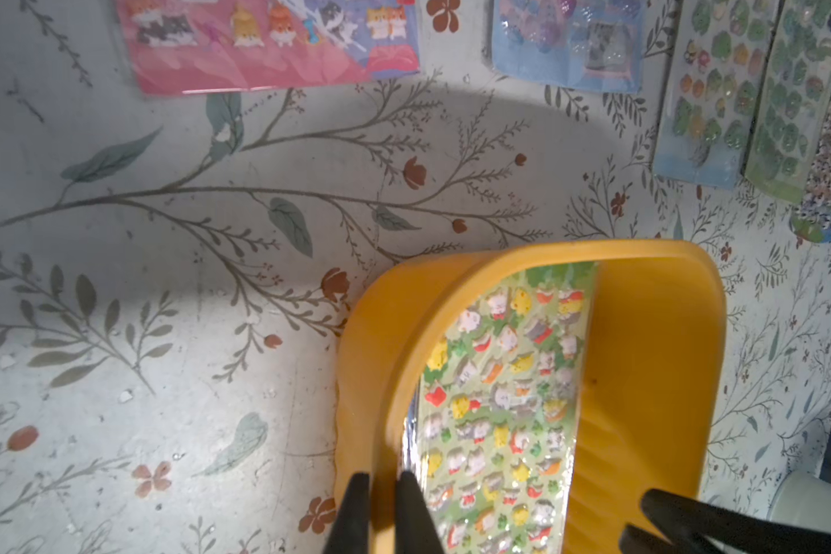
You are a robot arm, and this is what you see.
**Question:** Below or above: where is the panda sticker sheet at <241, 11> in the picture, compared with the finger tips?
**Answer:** above

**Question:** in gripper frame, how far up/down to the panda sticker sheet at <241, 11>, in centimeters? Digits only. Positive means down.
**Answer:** -10.3

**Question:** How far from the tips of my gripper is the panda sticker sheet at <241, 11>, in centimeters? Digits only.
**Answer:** 13.6

